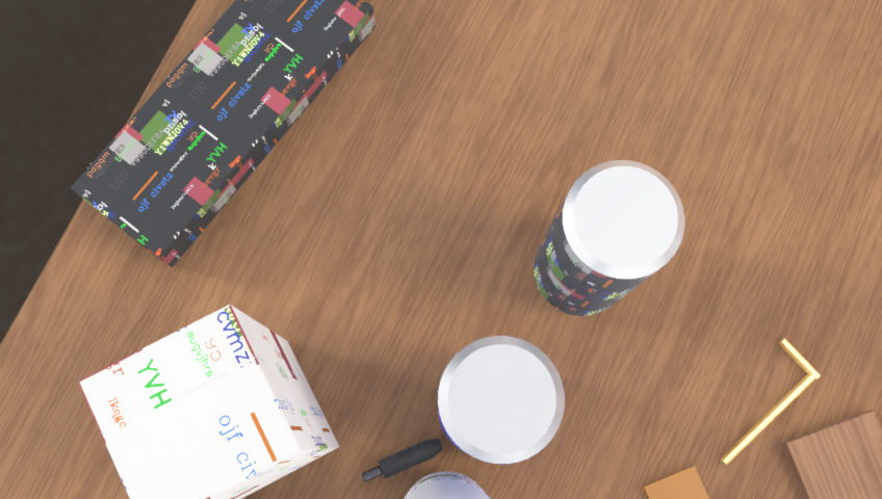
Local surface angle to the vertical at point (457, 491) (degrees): 21
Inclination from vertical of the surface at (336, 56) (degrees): 1
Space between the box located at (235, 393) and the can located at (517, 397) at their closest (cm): 6
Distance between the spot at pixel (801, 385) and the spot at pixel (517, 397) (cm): 21
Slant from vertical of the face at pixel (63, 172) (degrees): 0
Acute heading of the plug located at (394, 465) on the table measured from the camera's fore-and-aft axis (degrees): 66
